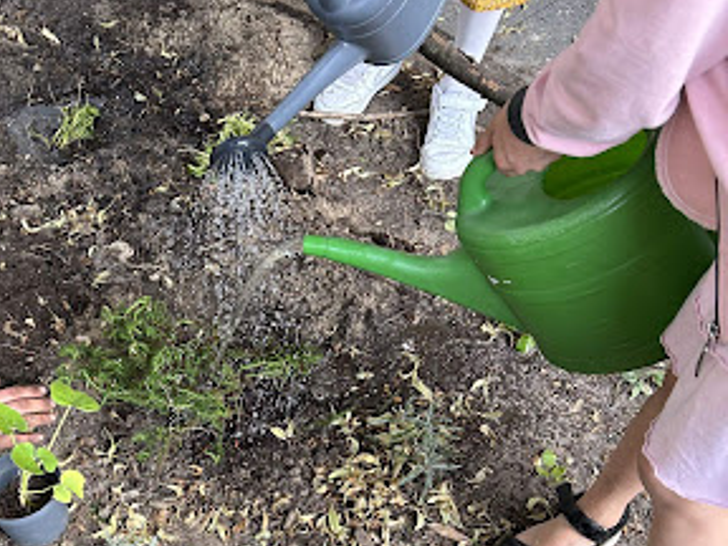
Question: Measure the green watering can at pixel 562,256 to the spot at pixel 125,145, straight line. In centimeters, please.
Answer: 98.9

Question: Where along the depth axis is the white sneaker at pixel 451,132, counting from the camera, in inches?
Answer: 90.5

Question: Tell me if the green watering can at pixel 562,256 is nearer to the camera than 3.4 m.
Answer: yes

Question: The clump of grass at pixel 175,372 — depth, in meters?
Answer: 1.915

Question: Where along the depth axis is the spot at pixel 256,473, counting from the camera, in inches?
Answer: 75.9

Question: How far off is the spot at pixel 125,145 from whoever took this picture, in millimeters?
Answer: 2304

